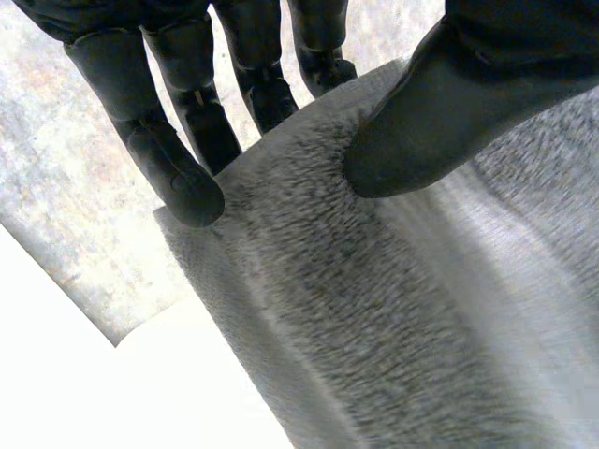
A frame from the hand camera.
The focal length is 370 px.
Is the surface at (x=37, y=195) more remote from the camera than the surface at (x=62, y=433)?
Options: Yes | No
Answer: Yes
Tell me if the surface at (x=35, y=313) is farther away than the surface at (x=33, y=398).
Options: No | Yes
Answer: Yes
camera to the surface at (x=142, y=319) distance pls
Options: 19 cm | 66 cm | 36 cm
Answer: 66 cm
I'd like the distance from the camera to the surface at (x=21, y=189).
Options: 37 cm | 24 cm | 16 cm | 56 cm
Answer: 56 cm
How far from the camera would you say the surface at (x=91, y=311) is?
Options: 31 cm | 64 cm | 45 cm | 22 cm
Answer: 64 cm
